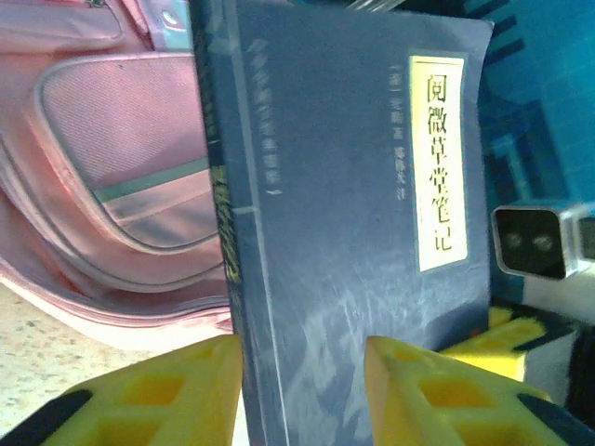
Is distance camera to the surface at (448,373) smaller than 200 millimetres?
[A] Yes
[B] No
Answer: A
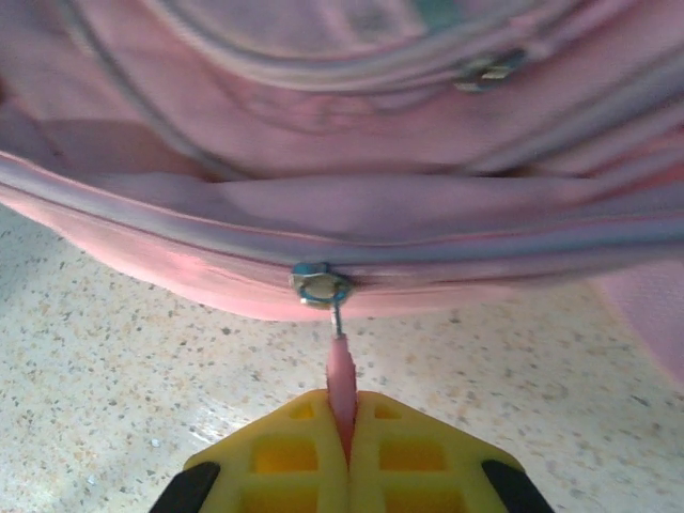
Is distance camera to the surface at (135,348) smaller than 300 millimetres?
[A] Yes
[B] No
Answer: A
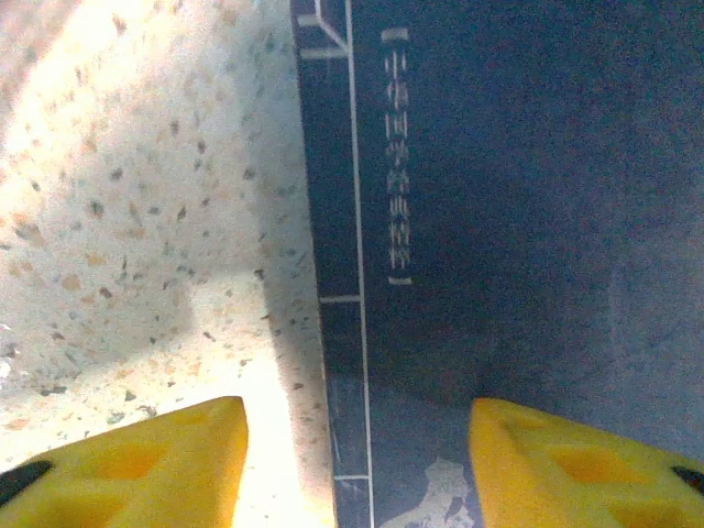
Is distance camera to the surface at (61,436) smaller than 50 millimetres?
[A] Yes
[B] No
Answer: B
